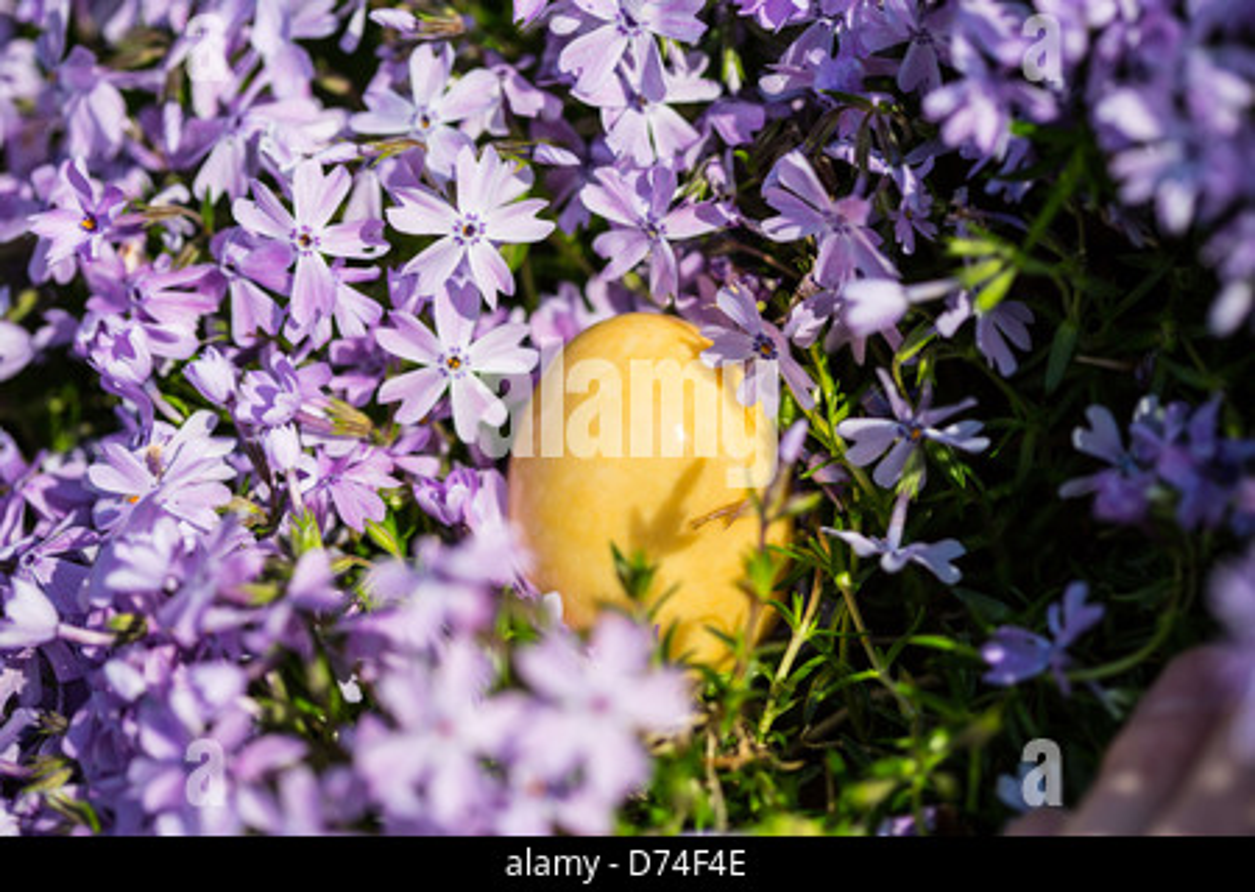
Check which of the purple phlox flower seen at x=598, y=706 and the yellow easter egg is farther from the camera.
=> yellow easter egg
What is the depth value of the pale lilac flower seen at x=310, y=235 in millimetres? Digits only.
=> 261
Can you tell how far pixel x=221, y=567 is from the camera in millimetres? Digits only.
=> 229
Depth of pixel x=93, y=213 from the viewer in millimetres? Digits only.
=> 268
